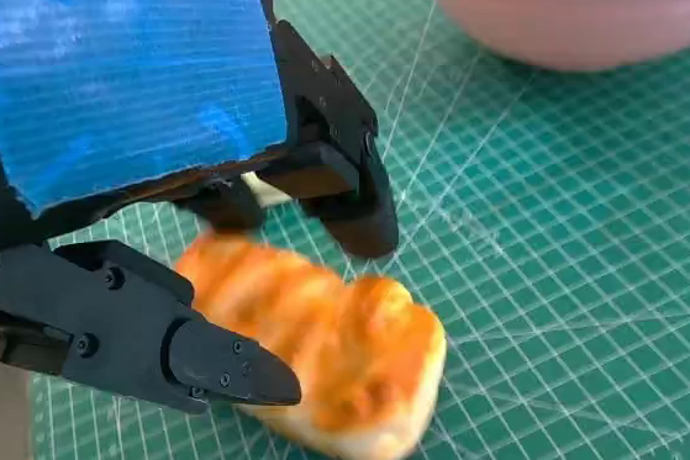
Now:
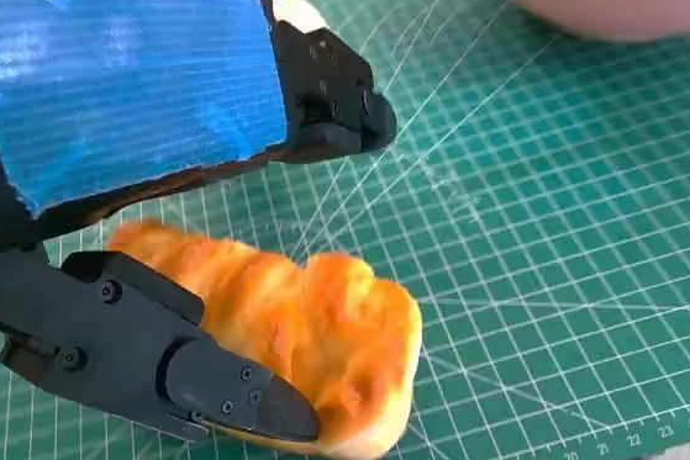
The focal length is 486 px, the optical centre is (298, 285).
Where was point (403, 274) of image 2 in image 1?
[442, 316]
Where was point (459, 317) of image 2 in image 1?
[507, 349]
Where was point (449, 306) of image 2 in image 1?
[495, 340]
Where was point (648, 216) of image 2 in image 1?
[663, 226]
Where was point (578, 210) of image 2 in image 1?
[595, 230]
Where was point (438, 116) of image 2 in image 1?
[442, 162]
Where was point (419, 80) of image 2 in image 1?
[416, 132]
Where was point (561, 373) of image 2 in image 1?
[618, 389]
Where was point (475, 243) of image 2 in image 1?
[505, 276]
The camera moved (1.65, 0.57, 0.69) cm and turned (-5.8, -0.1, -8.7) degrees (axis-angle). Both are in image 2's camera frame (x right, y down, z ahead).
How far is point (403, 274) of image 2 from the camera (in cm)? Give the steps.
Same point in image 1: (442, 316)
Lens distortion: small
With the camera's turn undone = (442, 316) rotated by (5.8, 0.1, 8.7) degrees = (440, 288)
Disparity in x = 440 − 403 = 37 px
Pixels from centre = 440 − 298 = 142 px
Depth = (focal length × move right − pixels from centre × move ahead) ÷ disparity = (486 × 1.65 − 142 × 0.69) ÷ 37 = (801.9 − 97.98) ÷ 37 = 703.92 ÷ 37 = 19.0 cm
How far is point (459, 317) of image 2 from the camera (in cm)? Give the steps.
Same point in image 1: (507, 349)
Lens distortion: small
With the camera's turn undone = (507, 349) rotated by (5.8, 0.1, 8.7) degrees = (497, 330)
Disparity in x = 497 − 459 = 38 px
Pixels from centre = 497 − 298 = 199 px
Depth = (focal length × move right − pixels from centre × move ahead) ÷ disparity = (486 × 1.65 − 199 × 0.69) ÷ 38 = (801.9 − 137.31) ÷ 38 = 664.59 ÷ 38 = 17.5 cm
